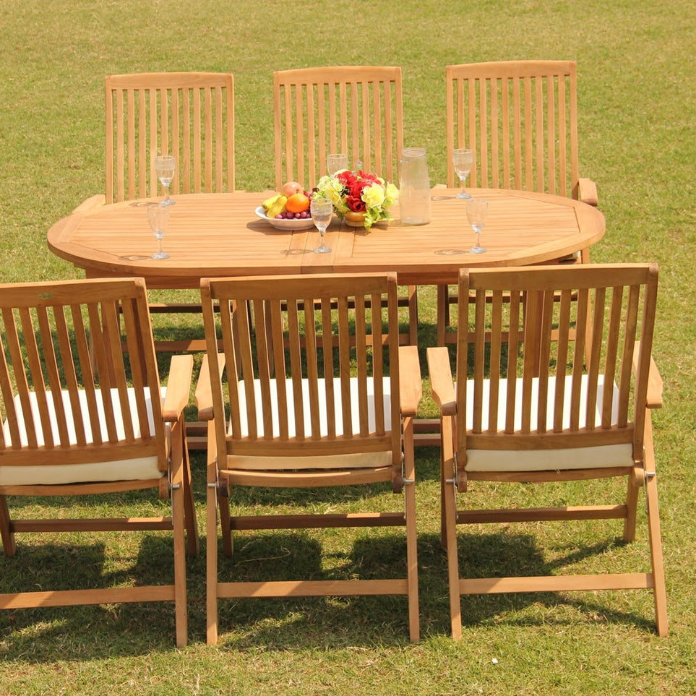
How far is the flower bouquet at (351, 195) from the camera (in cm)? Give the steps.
Opposite edges: (319, 180), (391, 217)
Actual size ≈ 34.7 cm
Apparent size = √((391 − 319)² + (217 − 180)²) = 81 px
Focal length ≈ 1150 px
Depth = focal length × actual size ÷ apparent size = 1150 × 34.7 ÷ 81 = 492.7 cm
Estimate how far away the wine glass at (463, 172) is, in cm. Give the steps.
Opposite edges: (462, 148), (462, 199)
Actual size ≈ 22.9 cm
Apparent size = 199 − 148 = 51 px
Depth = focal length × actual size ÷ apparent size = 1150 × 22.9 ÷ 51 = 516.4 cm
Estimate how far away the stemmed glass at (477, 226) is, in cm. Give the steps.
Opposite edges: (477, 198), (477, 253)
Actual size ≈ 21.7 cm
Apparent size = 253 − 198 = 55 px
Depth = focal length × actual size ÷ apparent size = 1150 × 21.7 ÷ 55 = 453.7 cm
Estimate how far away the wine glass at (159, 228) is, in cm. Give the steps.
Opposite edges: (157, 203), (157, 260)
Actual size ≈ 23.0 cm
Apparent size = 260 − 203 = 57 px
Depth = focal length × actual size ÷ apparent size = 1150 × 23.0 ÷ 57 = 464.0 cm
